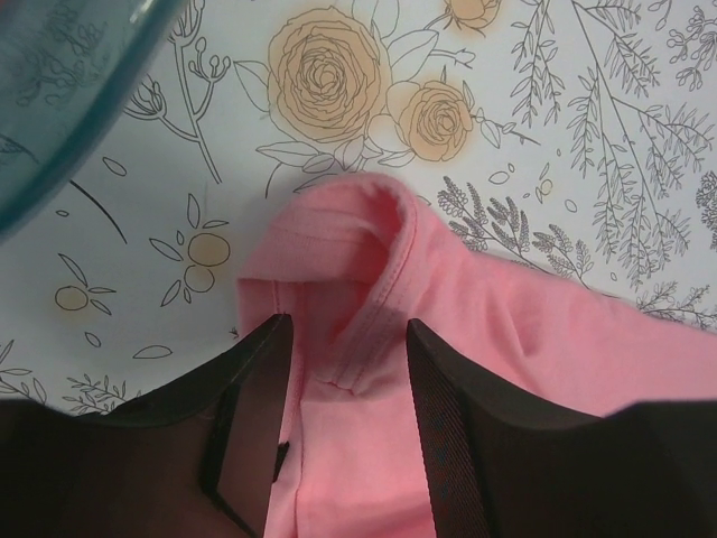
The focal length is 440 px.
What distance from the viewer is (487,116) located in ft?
0.515

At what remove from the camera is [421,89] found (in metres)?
0.146

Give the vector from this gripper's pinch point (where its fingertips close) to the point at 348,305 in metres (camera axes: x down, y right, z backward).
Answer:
(-0.007, 0.001, -0.001)

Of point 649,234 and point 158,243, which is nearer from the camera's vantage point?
point 158,243

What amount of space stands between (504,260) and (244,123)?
11.0 cm

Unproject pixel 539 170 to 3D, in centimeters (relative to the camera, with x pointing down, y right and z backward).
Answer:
(-4.0, 7.4, -17.1)

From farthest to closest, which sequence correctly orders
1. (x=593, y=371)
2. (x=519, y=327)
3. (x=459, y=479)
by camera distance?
(x=593, y=371) → (x=519, y=327) → (x=459, y=479)

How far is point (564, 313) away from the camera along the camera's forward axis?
0.182 m

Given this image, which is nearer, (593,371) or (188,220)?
(188,220)

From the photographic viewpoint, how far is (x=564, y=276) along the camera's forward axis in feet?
0.629

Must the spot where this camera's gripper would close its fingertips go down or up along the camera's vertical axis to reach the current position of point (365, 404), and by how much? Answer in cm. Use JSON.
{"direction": "down", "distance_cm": 3.2}

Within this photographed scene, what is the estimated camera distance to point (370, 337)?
0.144m

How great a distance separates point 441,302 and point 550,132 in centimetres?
7.9

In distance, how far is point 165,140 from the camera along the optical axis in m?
0.126

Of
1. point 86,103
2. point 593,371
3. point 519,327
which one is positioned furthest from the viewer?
point 593,371

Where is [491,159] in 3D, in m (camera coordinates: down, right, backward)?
(-0.042, 0.053, -0.163)

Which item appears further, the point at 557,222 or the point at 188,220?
the point at 557,222

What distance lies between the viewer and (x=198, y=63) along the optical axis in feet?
0.403

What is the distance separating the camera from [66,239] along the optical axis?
0.411 ft

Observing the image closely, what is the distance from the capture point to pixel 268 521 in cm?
17.4

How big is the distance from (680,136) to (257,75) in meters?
0.183

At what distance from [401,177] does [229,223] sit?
0.061 m

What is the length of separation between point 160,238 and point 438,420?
3.81 inches

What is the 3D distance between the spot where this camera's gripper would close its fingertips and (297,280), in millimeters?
23

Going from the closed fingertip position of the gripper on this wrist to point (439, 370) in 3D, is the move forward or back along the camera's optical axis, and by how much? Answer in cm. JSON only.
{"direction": "back", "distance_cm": 5.5}

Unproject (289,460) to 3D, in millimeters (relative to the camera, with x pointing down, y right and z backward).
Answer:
(71, -23, -167)
